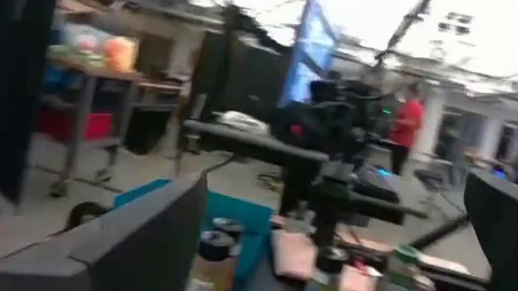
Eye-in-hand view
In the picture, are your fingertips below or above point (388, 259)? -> The fingertips appear above point (388, 259) in the picture.
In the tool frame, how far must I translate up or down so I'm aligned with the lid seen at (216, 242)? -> In gripper coordinates, the vertical correction needed to align with the lid seen at (216, 242) is 0.238 m down.
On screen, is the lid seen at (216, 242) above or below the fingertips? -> In the shot, the lid seen at (216, 242) is below the fingertips.
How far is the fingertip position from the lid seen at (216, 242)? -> The lid seen at (216, 242) lies roughly 0.385 m from the fingertips.
